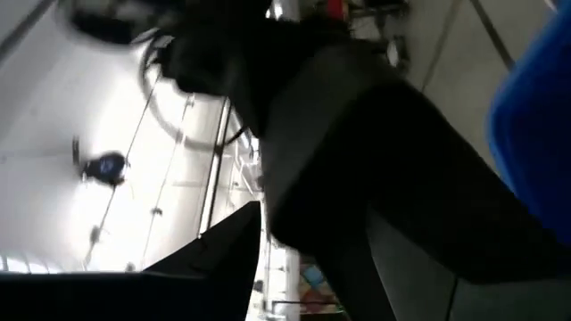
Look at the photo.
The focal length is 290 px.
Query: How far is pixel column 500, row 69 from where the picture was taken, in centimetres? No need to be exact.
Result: 192
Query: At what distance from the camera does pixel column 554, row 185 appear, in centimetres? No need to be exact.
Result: 30
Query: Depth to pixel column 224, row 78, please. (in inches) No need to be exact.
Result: 7
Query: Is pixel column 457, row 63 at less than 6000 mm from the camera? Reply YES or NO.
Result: YES
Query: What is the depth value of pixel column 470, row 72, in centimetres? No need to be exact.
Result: 228
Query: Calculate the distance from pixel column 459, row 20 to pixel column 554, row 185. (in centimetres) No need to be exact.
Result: 271
